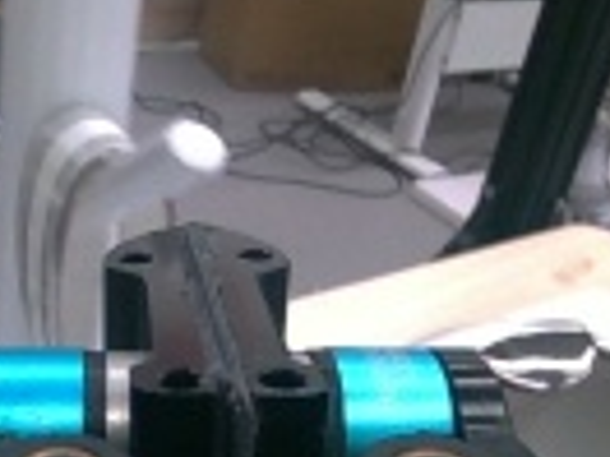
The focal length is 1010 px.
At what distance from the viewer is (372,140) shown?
240.6 centimetres

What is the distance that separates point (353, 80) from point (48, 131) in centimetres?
262.4

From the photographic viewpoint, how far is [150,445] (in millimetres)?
84

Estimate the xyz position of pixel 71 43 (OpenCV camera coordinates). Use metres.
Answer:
(-0.034, -0.027, 0.144)

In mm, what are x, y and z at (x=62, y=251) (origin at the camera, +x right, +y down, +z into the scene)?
(-36, 3, 145)

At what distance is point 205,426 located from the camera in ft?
0.279

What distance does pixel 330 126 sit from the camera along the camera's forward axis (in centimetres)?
248.5

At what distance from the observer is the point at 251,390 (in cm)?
8.5

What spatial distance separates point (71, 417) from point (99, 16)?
7.5 cm

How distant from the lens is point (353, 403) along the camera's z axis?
0.090m

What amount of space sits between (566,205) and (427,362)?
1433 millimetres

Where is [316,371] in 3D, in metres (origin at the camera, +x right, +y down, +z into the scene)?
(0.001, 0.013, 0.090)

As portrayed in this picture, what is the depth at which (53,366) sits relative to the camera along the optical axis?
0.089m

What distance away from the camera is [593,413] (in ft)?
1.024

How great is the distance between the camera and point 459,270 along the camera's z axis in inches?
23.69
